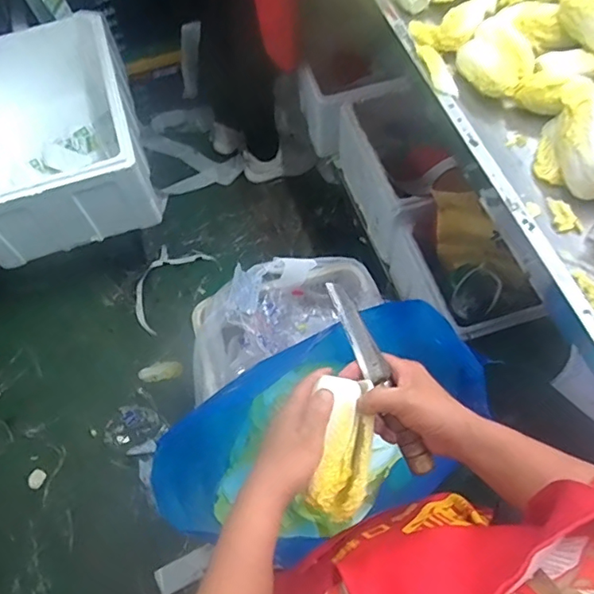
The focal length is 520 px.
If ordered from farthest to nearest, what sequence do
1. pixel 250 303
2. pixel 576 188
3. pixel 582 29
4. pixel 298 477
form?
pixel 250 303 → pixel 582 29 → pixel 576 188 → pixel 298 477

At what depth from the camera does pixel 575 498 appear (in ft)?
0.951

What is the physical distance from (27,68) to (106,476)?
106.9cm

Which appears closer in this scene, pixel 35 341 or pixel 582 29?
pixel 582 29

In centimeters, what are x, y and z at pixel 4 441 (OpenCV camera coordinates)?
(-78.8, 39.0, 135.8)

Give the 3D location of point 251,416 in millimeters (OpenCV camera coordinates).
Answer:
(-78, 204, 875)

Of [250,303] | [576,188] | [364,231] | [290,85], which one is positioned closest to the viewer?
[576,188]

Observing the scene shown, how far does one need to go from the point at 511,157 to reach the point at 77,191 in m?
0.924

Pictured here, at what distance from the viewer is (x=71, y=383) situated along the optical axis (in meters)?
1.452

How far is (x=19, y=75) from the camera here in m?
1.328

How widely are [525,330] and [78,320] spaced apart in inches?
48.29

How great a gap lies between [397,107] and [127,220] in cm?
70.9

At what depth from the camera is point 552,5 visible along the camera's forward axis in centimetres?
77.5

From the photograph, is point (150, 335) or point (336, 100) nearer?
point (336, 100)

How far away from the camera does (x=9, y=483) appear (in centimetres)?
130.8

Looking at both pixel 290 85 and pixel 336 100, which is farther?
pixel 290 85

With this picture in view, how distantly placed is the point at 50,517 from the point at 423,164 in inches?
49.66

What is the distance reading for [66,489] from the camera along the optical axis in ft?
4.285

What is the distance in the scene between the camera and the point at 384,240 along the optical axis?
4.056 feet

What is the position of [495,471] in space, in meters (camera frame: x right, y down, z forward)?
(0.168, 0.148, 0.436)

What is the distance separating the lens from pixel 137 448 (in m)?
1.338

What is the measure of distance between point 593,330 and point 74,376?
132.0cm

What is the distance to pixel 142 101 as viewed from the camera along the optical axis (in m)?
1.763
